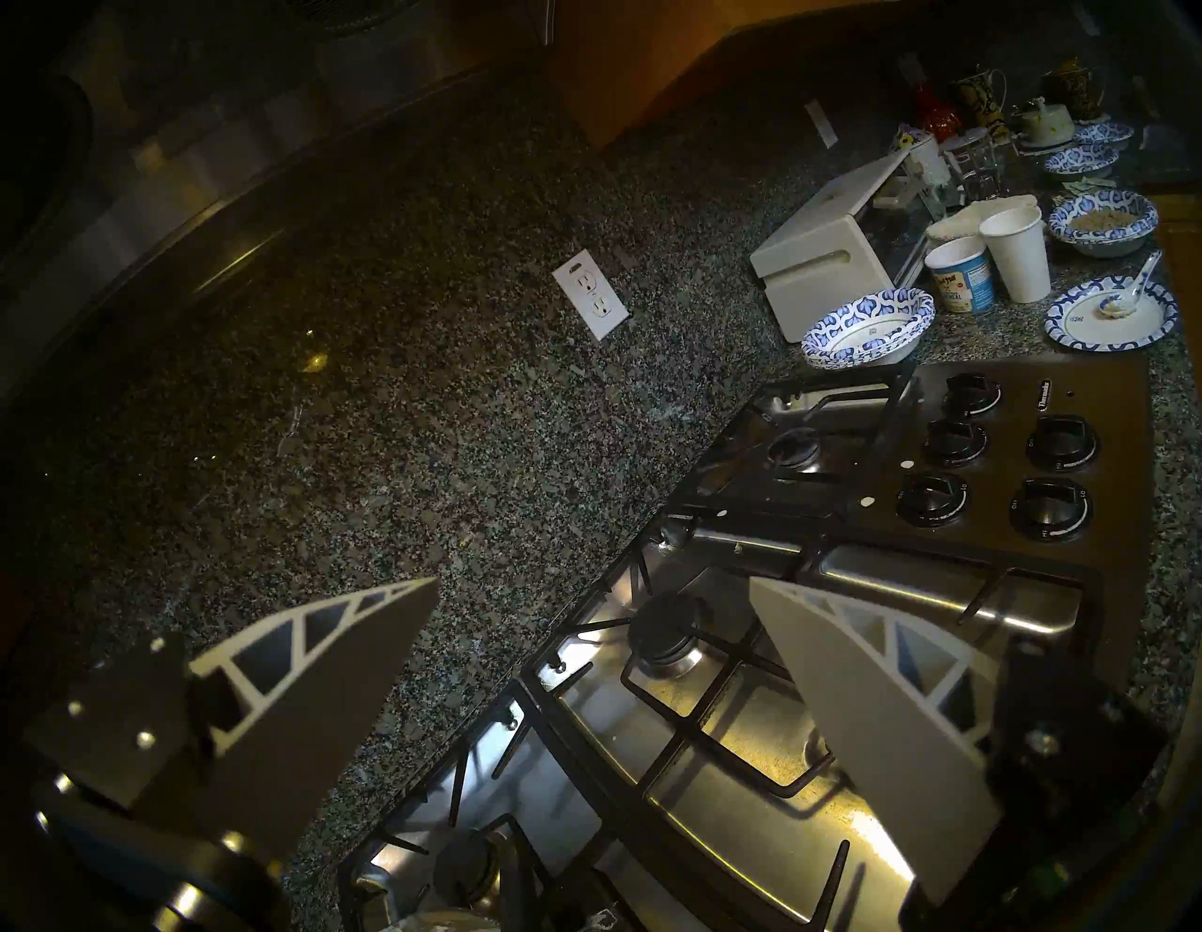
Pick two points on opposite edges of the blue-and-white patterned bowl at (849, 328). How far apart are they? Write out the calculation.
Actual size: about 17.5 cm
Opposite edges: (801, 344), (933, 317)
Apparent size = sqrt((933 - 801)^2 + (344 - 317)^2) = 135 px
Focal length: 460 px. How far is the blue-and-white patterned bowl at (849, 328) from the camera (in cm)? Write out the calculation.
Distance = focal length * actual size / apparent size = 460 * 17.5 / 135 = 59.6 cm
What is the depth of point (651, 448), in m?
0.695
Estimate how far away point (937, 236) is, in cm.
61.2
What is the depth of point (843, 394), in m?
0.605
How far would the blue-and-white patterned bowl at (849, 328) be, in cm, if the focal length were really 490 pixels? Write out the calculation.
Distance = focal length * actual size / apparent size = 490 * 17.5 / 135 = 63.5 cm
